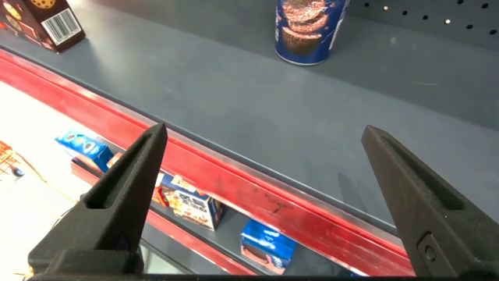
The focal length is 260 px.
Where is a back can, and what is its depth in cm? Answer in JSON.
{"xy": [309, 19], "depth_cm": 23.9}
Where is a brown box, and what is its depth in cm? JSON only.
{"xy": [40, 20], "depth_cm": 26.6}
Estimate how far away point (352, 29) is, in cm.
31.6
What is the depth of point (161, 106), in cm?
23.8
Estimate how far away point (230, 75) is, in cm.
26.4
